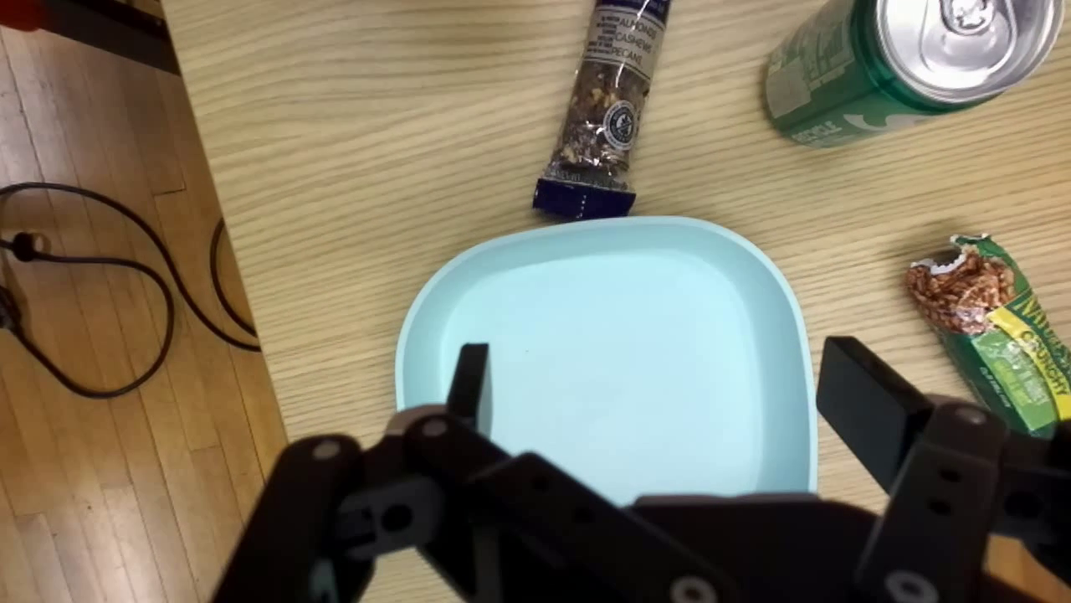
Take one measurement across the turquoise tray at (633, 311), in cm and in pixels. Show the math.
Physical size ~ 18.6 cm
Edge pixels: (396, 376), (807, 347)
Size in pixels = sqrt((807 - 396)**2 + (376 - 347)**2) = 412 px
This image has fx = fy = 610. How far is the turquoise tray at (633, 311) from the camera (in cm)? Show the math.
Distance from the camera = focal length * physical size / size in pixels = 610 * 18.6 / 412 = 27.5 cm
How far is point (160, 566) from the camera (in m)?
1.199
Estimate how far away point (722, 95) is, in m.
0.289
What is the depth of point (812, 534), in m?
0.089
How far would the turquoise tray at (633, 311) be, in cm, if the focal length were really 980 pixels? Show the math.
Distance from the camera = focal length * physical size / size in pixels = 980 * 18.6 / 412 = 44.2 cm
